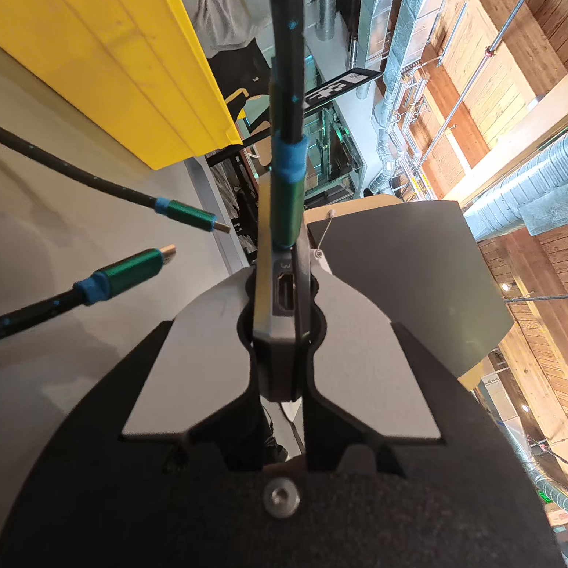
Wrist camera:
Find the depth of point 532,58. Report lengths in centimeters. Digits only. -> 265.1
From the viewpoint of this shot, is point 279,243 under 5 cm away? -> no
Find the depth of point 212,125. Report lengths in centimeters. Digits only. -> 29.0
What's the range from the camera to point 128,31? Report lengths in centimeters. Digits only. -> 19.0
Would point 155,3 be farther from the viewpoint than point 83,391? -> yes
